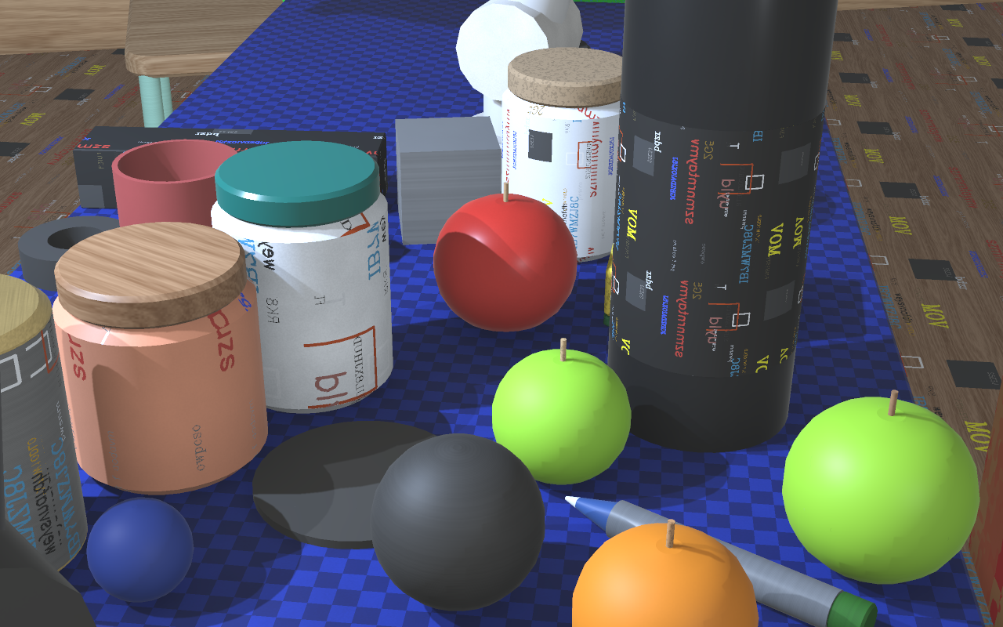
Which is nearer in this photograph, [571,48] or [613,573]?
[613,573]

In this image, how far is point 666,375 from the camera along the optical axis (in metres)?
0.61

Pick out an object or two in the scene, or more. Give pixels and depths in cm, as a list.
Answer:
- jar (313,268): 60.8 cm
- coaster (330,480): 59.1 cm

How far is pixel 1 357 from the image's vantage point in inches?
18.99

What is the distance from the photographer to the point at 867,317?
740 mm

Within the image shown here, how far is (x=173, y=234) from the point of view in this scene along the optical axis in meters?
0.60

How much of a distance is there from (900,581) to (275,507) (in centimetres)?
25.5

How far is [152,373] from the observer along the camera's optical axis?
55.3 cm

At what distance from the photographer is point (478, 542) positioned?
483mm

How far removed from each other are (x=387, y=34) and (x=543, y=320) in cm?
60.1

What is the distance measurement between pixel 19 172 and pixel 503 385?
2.32 meters

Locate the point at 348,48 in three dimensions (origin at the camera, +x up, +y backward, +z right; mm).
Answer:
(234, -1193, -135)

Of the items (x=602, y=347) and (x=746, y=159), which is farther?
(x=602, y=347)

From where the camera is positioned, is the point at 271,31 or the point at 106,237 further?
the point at 271,31

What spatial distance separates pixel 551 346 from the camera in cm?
70.9

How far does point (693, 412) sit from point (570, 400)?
0.244ft

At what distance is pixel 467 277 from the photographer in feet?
2.25

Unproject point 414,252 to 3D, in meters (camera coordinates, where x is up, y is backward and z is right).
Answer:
(0.037, -0.812, -0.052)
